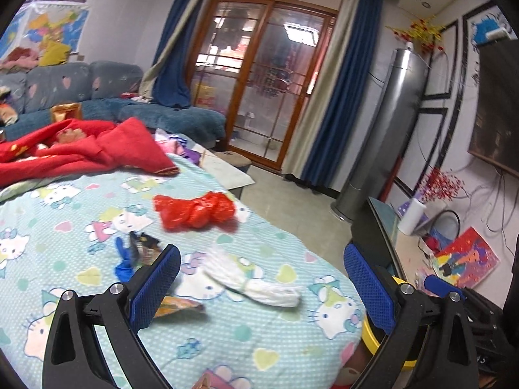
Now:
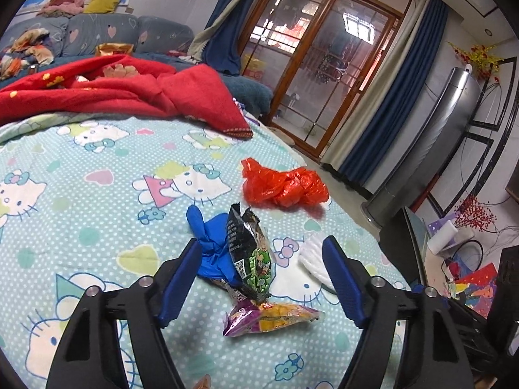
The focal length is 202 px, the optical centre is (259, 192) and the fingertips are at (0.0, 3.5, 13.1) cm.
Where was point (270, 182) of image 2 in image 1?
[177, 210]
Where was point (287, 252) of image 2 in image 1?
[195, 263]
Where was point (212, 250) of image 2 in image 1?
[129, 265]
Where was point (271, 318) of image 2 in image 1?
[161, 306]
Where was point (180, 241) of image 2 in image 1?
[114, 262]
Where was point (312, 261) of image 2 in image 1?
[210, 268]
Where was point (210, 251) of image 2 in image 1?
[127, 265]
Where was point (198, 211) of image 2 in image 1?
[121, 240]
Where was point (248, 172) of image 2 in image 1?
[157, 206]
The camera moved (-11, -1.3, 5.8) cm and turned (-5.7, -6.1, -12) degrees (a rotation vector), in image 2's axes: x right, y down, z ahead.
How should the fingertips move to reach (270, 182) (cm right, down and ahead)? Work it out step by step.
Same point in image 1: (177, 210)
Lens distortion: too large to triangulate
Depth ≈ 25.5 cm
Right of the camera = (x − centre x) × depth ÷ focal length = (270 − 259) × 25.5 ÷ 202 = 1.4 cm
Down from the camera = (y − centre y) × depth ÷ focal length = (182 − 192) × 25.5 ÷ 202 = -1.3 cm
Offset = (right, down, depth) − fingertips = (1.4, -1.3, 25.5) − (0.0, 3.5, 13.1) = (1.4, -4.8, 12.4) cm
Between the fingers? no
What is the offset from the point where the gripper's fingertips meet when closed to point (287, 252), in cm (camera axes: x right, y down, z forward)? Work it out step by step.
Same point in image 1: (195, 263)
Lens distortion: too large to triangulate
Depth ≈ 21.9 cm
Right of the camera ≈ 3.1 cm
Down from the camera ≈ 6.7 cm
Offset = (right, down, depth) − fingertips = (3.1, 6.7, 21.9) − (0.0, 3.5, 13.1) = (3.1, 3.2, 8.8) cm
Between the fingers? no
